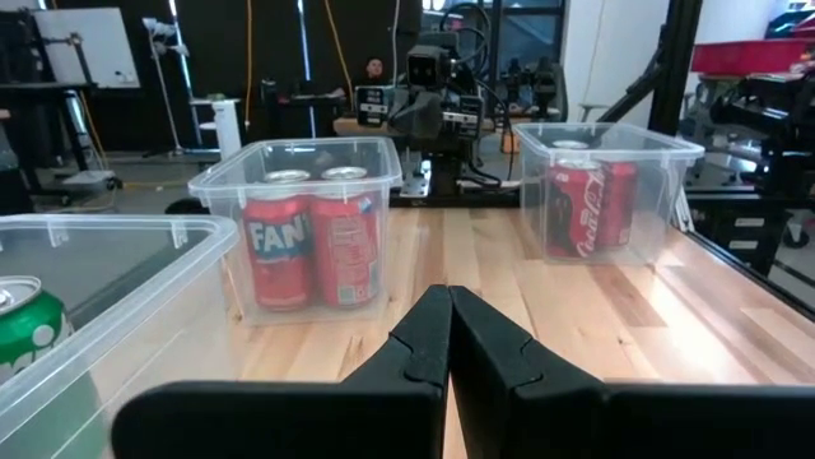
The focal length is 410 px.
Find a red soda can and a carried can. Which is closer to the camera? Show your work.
Red soda can: pixel (275, 212), depth ≈ 32.4 cm
Carried can: pixel (35, 327), depth ≈ 22.1 cm
Compare the depths: 22.1 < 32.4
Answer: carried can
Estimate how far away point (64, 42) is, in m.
2.938
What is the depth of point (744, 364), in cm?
30.4
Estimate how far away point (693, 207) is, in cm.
62.4
